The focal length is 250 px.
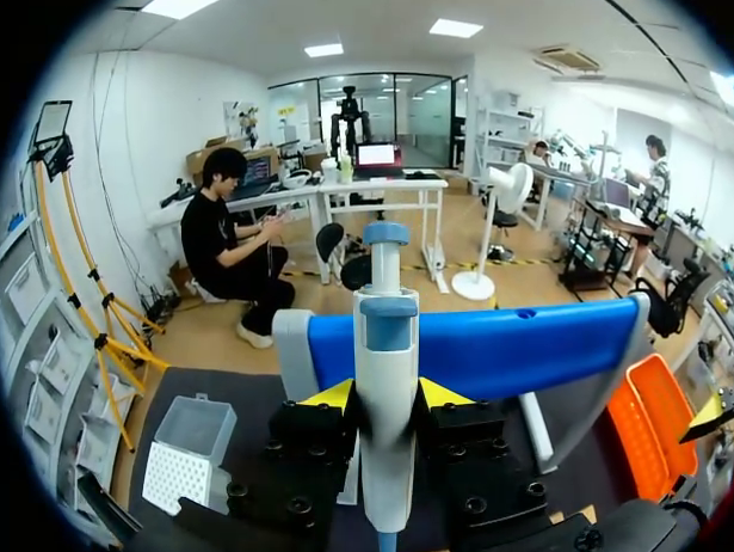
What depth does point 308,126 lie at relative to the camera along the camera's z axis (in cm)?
471.8

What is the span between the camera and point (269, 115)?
174.03 inches

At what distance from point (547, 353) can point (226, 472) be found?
1.381 feet

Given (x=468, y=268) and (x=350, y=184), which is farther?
(x=468, y=268)

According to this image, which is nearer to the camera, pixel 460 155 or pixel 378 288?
pixel 378 288

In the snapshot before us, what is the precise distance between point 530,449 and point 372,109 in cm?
576.1

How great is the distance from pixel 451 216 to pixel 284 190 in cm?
211.7

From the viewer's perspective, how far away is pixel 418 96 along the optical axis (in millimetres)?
4343

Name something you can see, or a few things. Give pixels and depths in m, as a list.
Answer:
- white pipette [386,381]: 0.081 m

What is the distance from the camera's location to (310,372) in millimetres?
139

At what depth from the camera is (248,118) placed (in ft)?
11.592

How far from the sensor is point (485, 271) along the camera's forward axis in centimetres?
192.9

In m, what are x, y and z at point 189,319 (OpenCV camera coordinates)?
(-1.448, 0.332, 1.663)

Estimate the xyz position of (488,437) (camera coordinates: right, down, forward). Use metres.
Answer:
(0.037, 0.050, 0.059)

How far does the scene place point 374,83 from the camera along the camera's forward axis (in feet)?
13.838

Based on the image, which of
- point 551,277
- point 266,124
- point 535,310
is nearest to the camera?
point 535,310

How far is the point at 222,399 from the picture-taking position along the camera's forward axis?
0.360 meters

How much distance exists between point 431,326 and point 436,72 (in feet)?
19.400
